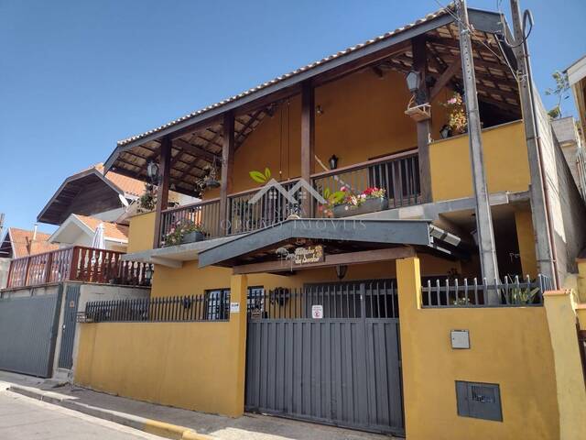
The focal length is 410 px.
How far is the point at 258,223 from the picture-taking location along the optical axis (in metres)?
9.91

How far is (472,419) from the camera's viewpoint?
15.8 feet

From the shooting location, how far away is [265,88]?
942cm

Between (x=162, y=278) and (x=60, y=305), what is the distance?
2.89 m

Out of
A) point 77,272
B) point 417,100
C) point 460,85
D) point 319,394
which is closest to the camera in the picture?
point 319,394

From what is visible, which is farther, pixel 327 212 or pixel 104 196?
pixel 104 196

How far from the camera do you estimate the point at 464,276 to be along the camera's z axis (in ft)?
26.1

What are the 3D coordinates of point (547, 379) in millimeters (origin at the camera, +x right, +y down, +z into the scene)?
(2742, 1714, 4461)

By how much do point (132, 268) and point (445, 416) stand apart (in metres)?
11.2

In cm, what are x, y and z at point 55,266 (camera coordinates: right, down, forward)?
(-744, 145, 1294)

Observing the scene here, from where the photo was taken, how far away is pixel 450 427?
495cm

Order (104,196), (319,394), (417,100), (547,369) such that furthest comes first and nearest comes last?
(104,196) → (417,100) → (319,394) → (547,369)

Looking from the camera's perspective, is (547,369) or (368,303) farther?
(368,303)

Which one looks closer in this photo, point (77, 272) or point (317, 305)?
point (317, 305)

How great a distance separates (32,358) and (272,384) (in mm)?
9082

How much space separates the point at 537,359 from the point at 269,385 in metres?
4.15

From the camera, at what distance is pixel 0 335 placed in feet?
46.3

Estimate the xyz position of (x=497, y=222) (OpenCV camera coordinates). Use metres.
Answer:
(3.66, 0.04, 7.40)

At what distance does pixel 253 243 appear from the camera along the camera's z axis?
6.70 metres

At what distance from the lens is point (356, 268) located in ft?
29.1

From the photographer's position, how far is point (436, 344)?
206 inches

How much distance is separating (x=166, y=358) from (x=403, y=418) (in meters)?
4.80

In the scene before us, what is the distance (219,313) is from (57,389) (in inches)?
174
